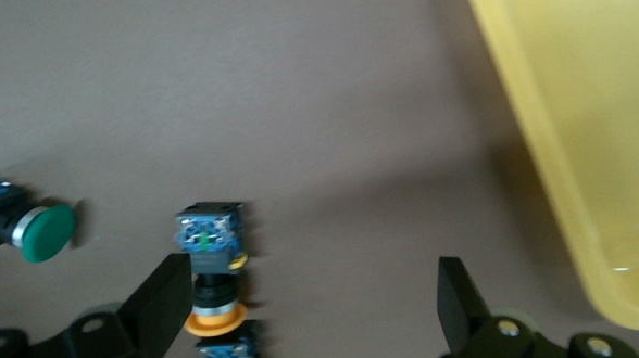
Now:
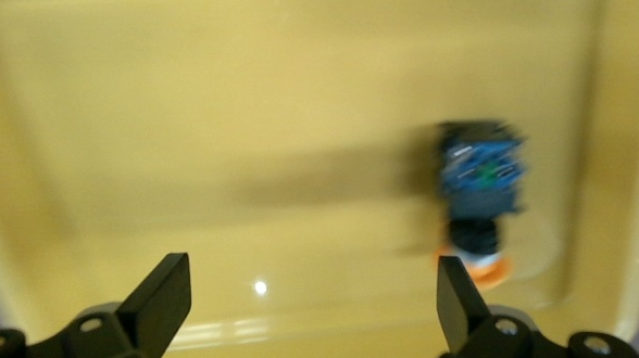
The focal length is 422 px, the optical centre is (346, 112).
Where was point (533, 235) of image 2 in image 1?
out of view
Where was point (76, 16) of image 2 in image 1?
out of view
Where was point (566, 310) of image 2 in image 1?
out of view
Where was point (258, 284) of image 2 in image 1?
out of view
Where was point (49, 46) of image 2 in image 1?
out of view
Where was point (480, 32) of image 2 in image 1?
out of view
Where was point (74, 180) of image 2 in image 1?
[563, 93]
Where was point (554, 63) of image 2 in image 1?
out of view
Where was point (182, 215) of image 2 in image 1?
out of view
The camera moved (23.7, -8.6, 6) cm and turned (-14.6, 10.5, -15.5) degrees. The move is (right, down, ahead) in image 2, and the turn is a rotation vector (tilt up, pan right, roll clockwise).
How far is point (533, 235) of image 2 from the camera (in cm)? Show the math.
Same point in image 1: out of view, so can't triangulate
Estimated depth: about 24.4 cm
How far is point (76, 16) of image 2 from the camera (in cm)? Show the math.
Same point in image 1: out of view, so can't triangulate
Estimated depth: about 18.9 cm
